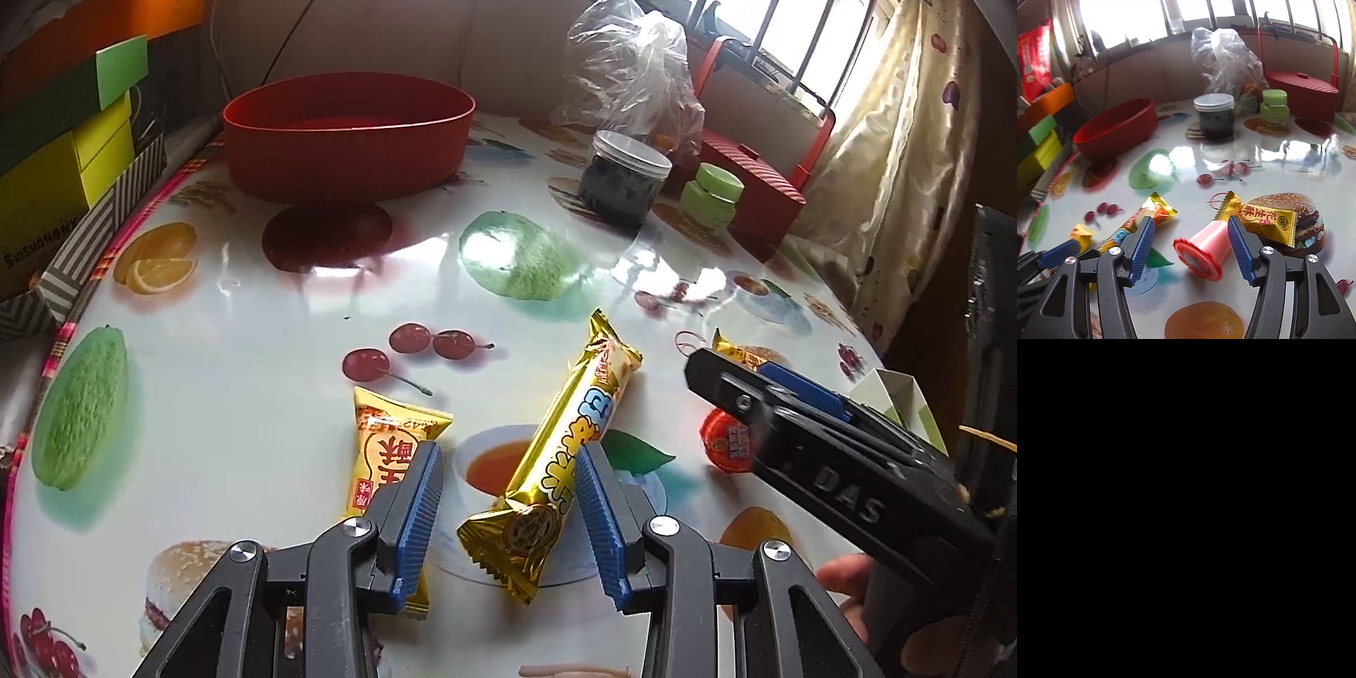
Query: how far the tipped pink jelly cup located at <1206, 247> from the gold wafer packet located at <1266, 219>
A. 6.2 cm B. 3.7 cm
Result: A.
Query: is the gold wafer packet located at <1266, 219> closer than 18 cm to the camera
A. No B. Yes
Result: B.
Query: The spot at pixel <1298, 64> is how far from the camera?
A. 22.5 cm B. 55.1 cm C. 35.2 cm D. 14.4 cm
Result: C.
Query: Roughly how far is the spot at pixel <1160, 226> from the spot at pixel <1288, 115> in the actual scene?
A. 13.6 cm B. 28.6 cm
Result: B.
Query: how far is it the spot at pixel <1066, 256> to the spot at pixel <1076, 73>
A. 62.9 cm B. 16.8 cm C. 32.5 cm
Result: A.
Query: How far back from the lens is the tipped pink jelly cup located at <1206, 247>?
A. 25.3 cm B. 39.5 cm C. 10.4 cm D. 16.2 cm
Result: C.
Query: What is the distance between the camera and the spot at pixel <1160, 226>?
A. 16.5 cm B. 8.9 cm C. 30.7 cm
Result: A.
Query: distance from camera to the spot at pixel <1144, 306>?
A. 1.7 cm B. 5.6 cm C. 10.1 cm D. 3.1 cm
Result: C.
